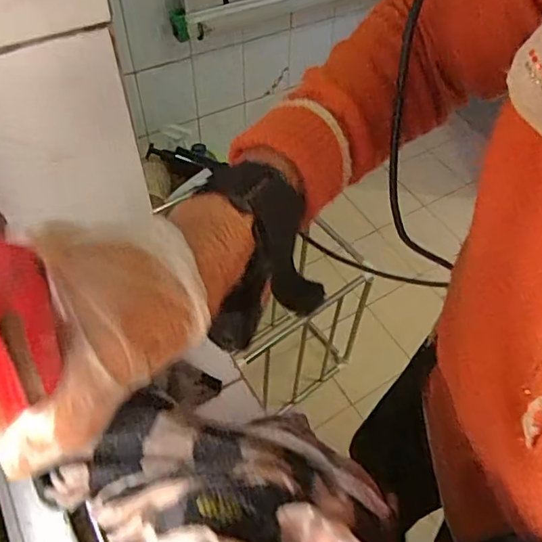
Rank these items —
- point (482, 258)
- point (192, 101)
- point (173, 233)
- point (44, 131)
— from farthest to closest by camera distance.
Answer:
point (192, 101)
point (44, 131)
point (482, 258)
point (173, 233)

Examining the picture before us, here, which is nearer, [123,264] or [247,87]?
[123,264]

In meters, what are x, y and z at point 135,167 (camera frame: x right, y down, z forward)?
(-0.101, -0.080, 0.399)

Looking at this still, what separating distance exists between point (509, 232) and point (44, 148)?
28.7cm

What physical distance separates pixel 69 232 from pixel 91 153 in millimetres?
186

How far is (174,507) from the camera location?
0.844 ft

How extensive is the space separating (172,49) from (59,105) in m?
1.069

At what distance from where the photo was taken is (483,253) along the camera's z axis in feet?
0.812

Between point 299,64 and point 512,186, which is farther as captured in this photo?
point 299,64

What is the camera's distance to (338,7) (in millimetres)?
1363

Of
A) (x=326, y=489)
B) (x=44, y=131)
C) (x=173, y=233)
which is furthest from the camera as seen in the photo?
(x=44, y=131)

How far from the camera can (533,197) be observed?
23.0cm

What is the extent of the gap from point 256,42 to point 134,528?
4.475 ft

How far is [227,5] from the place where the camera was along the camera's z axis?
1.207 meters

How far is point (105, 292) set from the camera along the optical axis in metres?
0.188

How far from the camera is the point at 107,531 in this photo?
0.920ft

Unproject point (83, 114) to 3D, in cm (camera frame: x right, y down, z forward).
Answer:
(-12.3, -10.5, 34.7)

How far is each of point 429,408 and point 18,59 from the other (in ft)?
1.280

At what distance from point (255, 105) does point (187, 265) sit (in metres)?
1.447

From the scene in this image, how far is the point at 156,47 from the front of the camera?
1.267m

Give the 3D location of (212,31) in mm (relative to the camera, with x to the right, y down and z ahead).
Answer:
(-140, -582, 1237)

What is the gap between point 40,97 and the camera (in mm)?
322

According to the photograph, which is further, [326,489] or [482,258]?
[326,489]
